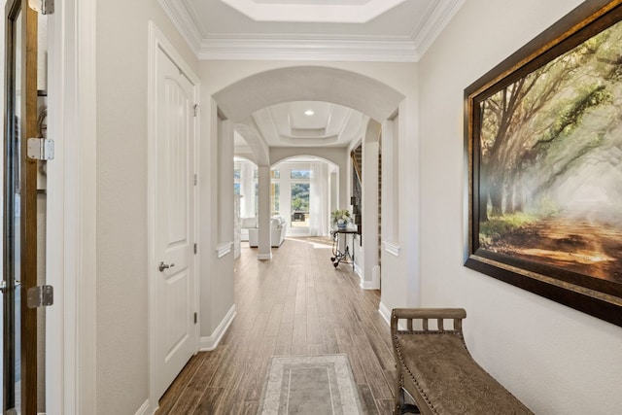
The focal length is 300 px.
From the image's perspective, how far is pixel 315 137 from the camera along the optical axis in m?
7.19

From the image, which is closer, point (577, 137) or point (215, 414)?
point (577, 137)

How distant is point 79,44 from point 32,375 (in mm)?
1365

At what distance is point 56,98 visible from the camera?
1248 millimetres

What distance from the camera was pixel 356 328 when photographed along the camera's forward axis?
317cm

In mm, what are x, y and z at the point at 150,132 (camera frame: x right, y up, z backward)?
(-991, 461, -1848)

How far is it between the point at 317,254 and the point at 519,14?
687 centimetres

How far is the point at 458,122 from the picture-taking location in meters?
2.11

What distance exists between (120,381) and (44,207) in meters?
0.96

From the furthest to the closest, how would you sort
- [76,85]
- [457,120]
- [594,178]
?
[457,120], [76,85], [594,178]

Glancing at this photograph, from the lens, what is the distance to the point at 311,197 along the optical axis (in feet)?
40.2

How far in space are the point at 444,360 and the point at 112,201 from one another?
6.14ft

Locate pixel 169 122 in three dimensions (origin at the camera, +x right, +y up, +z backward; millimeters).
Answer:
(-1008, 603, -2139)

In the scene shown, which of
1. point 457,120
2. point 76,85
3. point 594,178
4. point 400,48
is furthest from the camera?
point 400,48

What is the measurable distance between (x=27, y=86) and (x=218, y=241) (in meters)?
2.14

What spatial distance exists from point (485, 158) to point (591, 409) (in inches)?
47.5

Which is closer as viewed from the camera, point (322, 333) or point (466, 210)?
point (466, 210)

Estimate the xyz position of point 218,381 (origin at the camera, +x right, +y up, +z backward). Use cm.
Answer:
(-70, -130, -225)

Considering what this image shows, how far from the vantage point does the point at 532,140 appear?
1.36 metres

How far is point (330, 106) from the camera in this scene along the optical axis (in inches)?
207

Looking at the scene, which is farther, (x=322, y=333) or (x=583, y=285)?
(x=322, y=333)

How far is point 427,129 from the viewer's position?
264cm

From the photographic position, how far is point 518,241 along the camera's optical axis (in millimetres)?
1450
